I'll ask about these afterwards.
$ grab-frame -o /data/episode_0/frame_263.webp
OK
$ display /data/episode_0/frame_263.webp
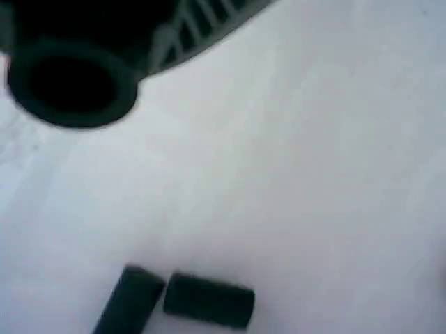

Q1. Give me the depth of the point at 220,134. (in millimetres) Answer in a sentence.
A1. By my estimate, the point at 220,134 is 291 millimeters from the camera.

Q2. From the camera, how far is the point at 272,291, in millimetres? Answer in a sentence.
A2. The z-distance from the camera to the point at 272,291 is 286 millimeters.

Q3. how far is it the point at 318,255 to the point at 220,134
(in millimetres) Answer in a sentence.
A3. distance from the point at 318,255 to the point at 220,134 is roughly 144 millimeters

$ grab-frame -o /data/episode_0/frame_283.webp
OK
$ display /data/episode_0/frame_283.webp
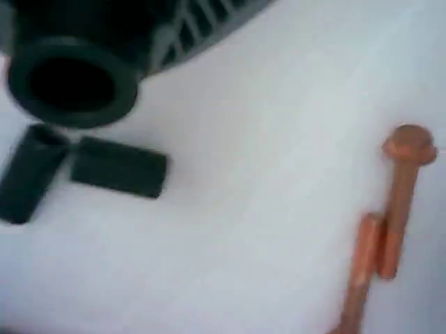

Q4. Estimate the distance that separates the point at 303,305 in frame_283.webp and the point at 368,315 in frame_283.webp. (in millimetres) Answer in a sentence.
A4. distance from the point at 303,305 in frame_283.webp to the point at 368,315 in frame_283.webp is roughly 42 millimeters

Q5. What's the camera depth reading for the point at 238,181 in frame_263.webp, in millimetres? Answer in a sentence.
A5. The distance between the lens and the point at 238,181 in frame_263.webp is 290 millimeters.

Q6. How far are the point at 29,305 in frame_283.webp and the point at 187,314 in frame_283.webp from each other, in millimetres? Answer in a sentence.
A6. distance from the point at 29,305 in frame_283.webp to the point at 187,314 in frame_283.webp is roughly 102 millimeters

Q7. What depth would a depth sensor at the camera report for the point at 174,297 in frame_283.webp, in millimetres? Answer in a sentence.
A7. The point at 174,297 in frame_283.webp lies at roughly 201 millimeters from the camera.

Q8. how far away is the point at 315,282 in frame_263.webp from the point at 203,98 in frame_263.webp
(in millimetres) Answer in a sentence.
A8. The 3D distance between the point at 203,98 in frame_263.webp and the point at 315,282 in frame_263.webp comes to 198 millimeters.

